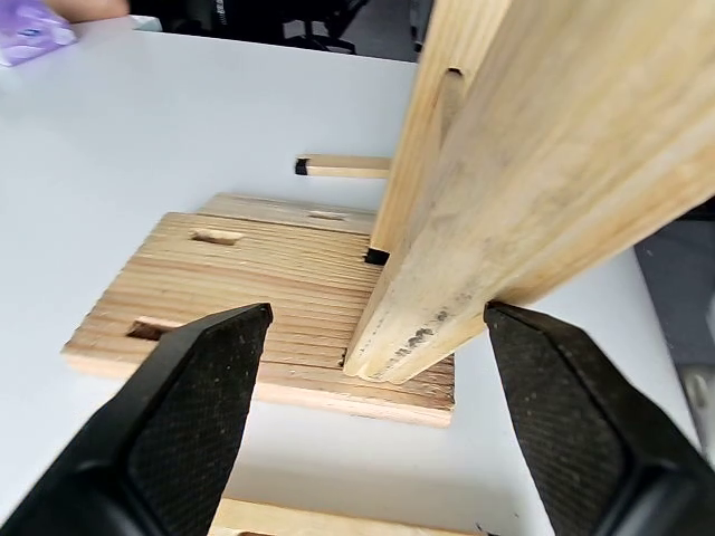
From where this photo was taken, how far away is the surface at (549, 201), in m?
Approximately 0.065m
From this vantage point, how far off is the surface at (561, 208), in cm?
Approximately 6.6cm
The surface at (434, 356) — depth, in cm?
Approximately 14.9cm
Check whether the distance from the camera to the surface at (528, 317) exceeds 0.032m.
Yes
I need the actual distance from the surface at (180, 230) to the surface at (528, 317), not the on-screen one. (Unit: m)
Approximately 0.260m
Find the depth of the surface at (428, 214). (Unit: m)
Approximately 0.079m
